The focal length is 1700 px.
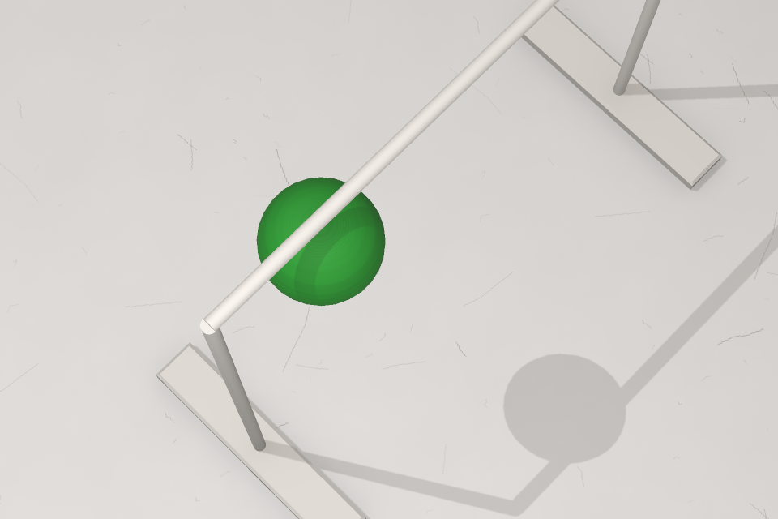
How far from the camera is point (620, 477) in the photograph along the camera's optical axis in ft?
3.564

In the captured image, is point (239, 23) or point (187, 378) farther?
point (239, 23)

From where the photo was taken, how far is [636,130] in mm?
1135

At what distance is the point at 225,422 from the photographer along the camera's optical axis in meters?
1.082

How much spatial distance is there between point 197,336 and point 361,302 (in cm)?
10.9

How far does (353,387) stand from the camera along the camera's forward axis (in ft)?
3.610

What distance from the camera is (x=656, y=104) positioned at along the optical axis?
114.0 cm

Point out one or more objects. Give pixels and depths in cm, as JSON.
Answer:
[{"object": "ball", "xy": [331, 250], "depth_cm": 77.9}]

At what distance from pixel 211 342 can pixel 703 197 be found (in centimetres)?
47.4

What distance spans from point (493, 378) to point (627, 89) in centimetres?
21.5

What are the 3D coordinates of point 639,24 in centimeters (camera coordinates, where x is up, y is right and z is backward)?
(14.2, 15.2, -103.0)

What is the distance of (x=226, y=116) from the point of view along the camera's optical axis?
1.148m

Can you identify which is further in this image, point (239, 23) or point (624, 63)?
point (239, 23)

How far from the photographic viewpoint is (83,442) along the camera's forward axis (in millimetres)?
1090

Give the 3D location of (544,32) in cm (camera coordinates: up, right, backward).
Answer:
(15.3, 10.5, -115.3)

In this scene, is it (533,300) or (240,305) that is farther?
(533,300)

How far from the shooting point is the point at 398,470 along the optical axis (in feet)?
3.564

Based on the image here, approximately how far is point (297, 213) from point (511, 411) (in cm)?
35.7
